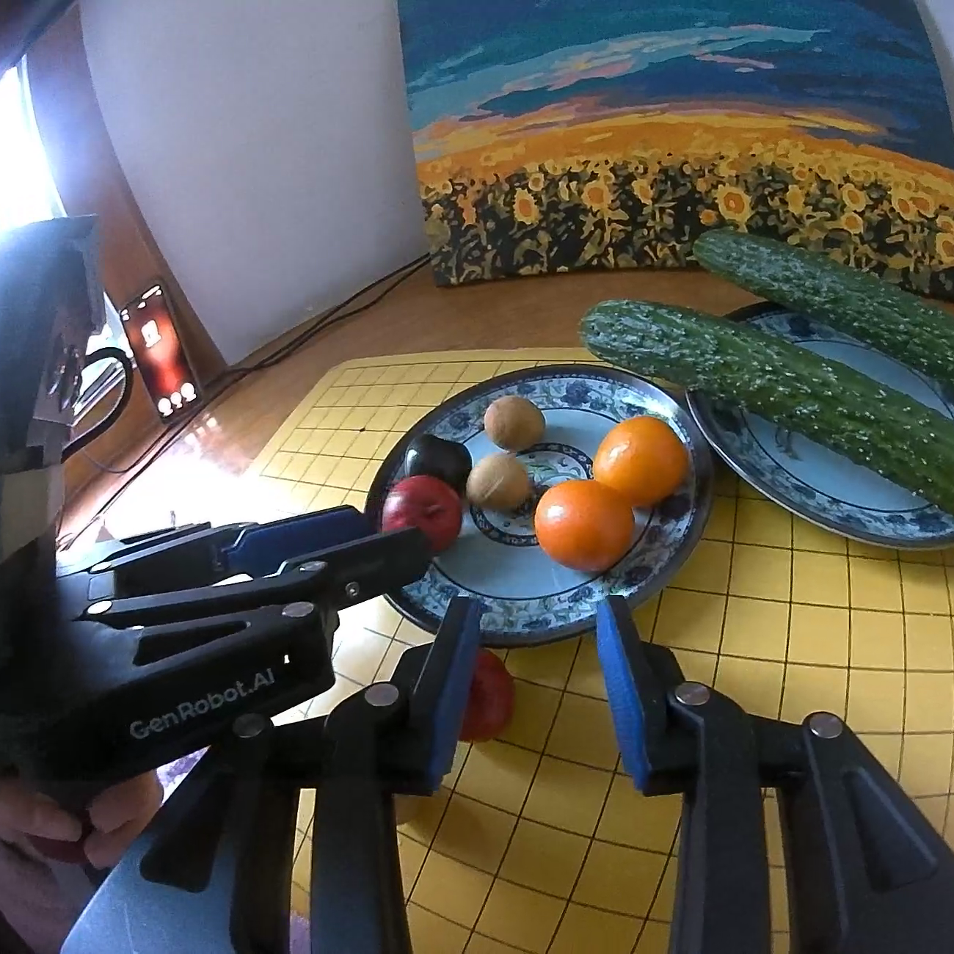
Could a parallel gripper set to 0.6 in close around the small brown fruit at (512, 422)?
No.

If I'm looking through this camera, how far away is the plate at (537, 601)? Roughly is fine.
6 in.

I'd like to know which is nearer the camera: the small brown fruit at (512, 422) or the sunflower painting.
The small brown fruit.

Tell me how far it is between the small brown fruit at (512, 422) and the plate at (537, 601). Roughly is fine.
3 in.

